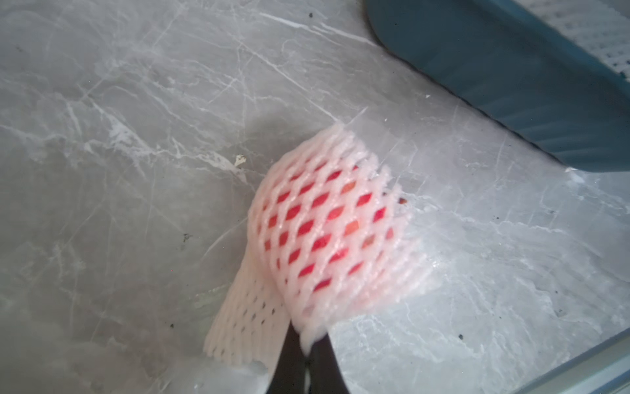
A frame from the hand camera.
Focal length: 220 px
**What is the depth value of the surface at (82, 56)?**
0.128 meters or so.

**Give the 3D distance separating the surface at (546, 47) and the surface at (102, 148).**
Roughly 0.228 meters.

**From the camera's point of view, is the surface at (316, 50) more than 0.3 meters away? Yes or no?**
no

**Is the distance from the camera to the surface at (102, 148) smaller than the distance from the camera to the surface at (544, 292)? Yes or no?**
yes

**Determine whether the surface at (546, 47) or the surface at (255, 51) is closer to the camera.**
I'd say the surface at (546, 47).

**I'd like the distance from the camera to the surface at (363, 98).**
0.148 meters.

